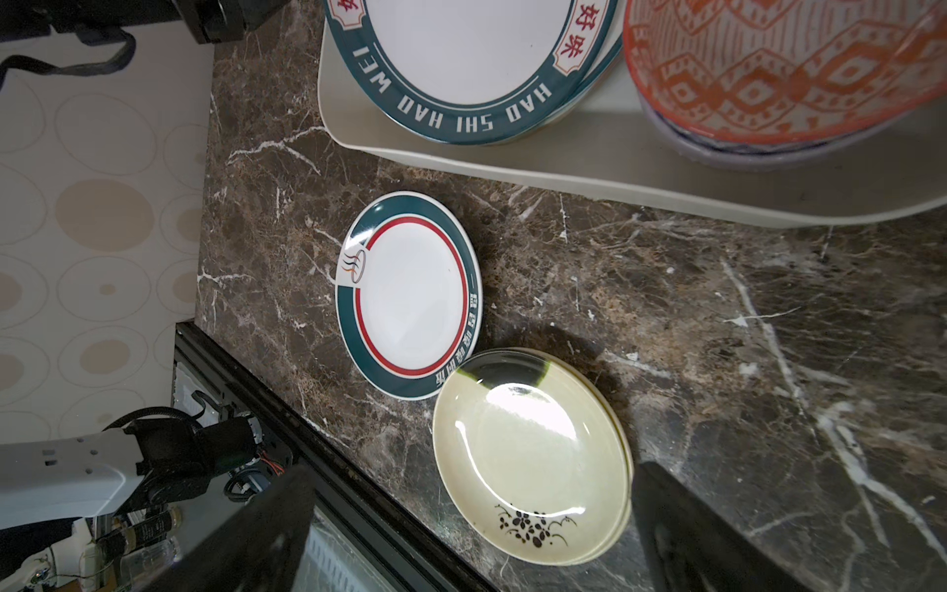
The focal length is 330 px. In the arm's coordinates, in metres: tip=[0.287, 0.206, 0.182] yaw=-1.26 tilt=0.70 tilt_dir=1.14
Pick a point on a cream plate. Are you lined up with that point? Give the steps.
Cream plate: pixel (530, 455)
Going straight down, the gripper lands at: (594, 362)
Offset right in the picture ≈ -0.048 m
Offset up in the picture ≈ -0.074 m
Picture right, in the arm's axes = (cos(yaw), sin(yaw)) = (cos(-1.26), sin(-1.26)) = (0.306, -0.952)
Picture up, in the arm's axes = (-sin(yaw), cos(yaw)) = (0.952, 0.306)
Move = offset right * picture right + offset up * picture up = -0.048 * (0.306, -0.952) + (-0.074) * (0.952, 0.306) = (-0.085, 0.023) m
Goal = tip + move = (0.287, 0.206) + (-0.085, 0.023) = (0.202, 0.229) m
Length of the move = sqrt((-0.085)^2 + 0.023^2) = 0.088 m
Lined up (within 0.02 m)? 0.088 >= 0.02, so no
